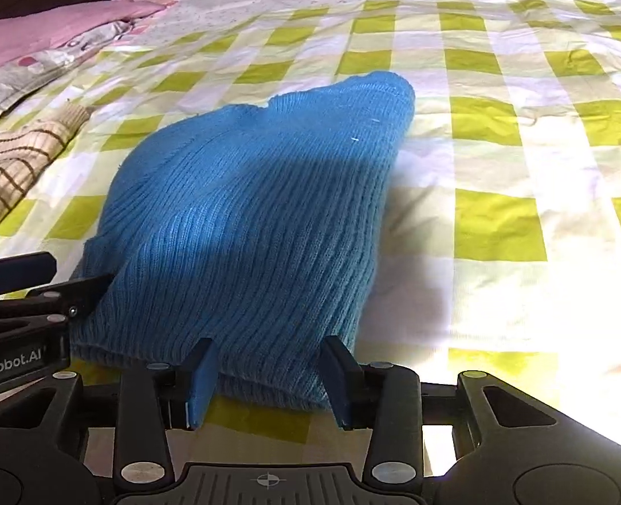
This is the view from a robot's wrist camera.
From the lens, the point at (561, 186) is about 0.249 m away.
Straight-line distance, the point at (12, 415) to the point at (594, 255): 0.264 m.
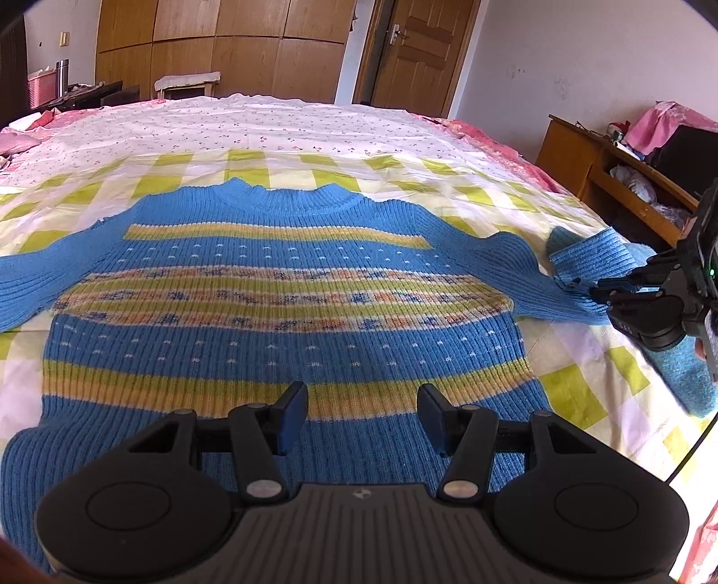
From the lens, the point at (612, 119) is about 1.279 m away.
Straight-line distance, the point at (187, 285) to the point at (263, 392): 0.104 m.
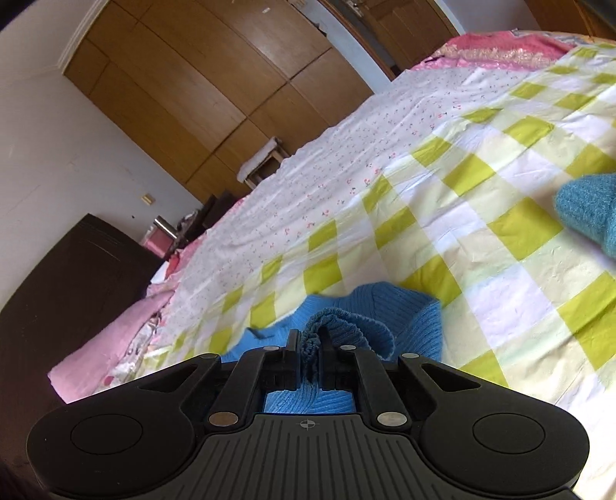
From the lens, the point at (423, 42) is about 1.813 m away.
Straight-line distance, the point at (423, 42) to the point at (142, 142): 2.622 m.
